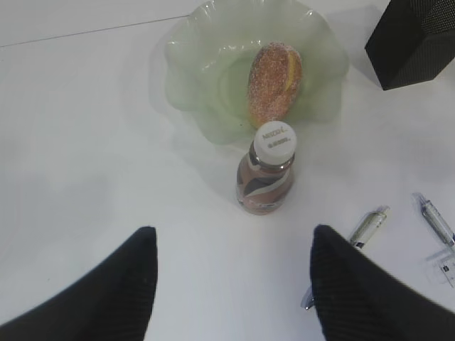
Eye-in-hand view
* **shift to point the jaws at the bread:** right 0.049 m and up 0.020 m
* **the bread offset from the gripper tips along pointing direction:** 0.304 m
